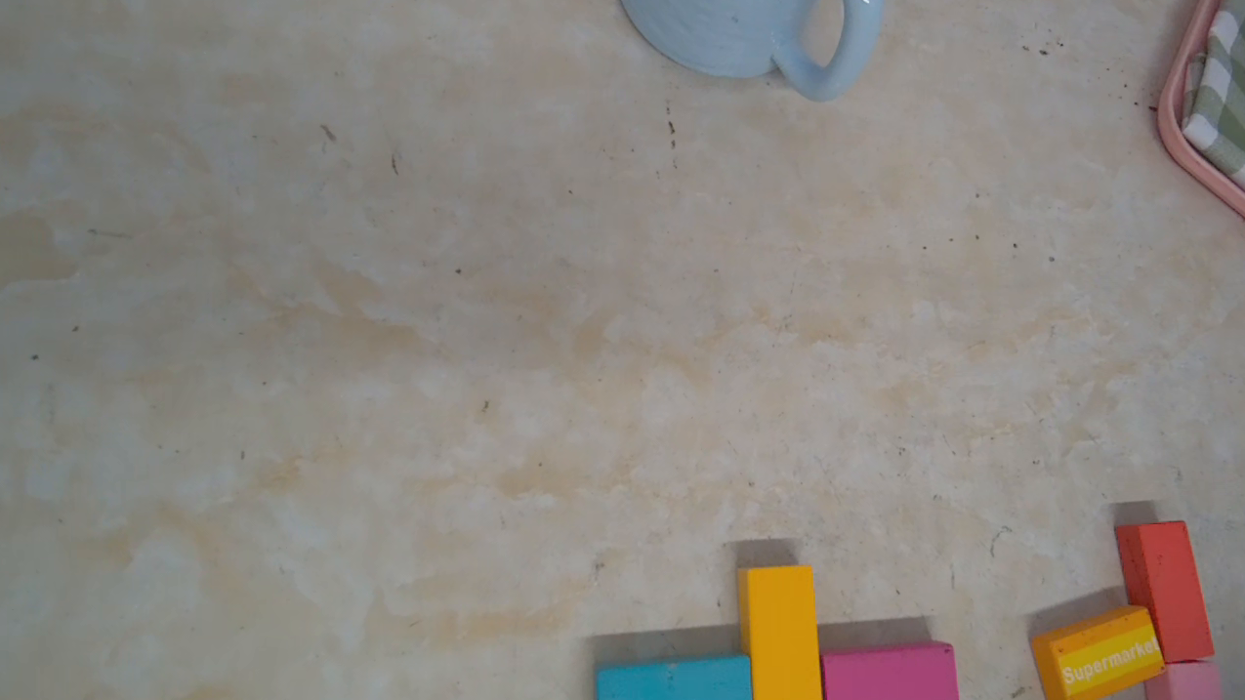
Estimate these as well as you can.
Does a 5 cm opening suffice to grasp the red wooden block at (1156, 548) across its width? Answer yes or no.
yes
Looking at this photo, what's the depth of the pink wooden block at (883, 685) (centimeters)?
26.5 cm
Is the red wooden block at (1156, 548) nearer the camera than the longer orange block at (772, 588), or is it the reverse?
the longer orange block
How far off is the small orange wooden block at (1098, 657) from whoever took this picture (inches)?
11.5 in
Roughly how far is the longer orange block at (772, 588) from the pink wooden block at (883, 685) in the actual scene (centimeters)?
5.8 cm
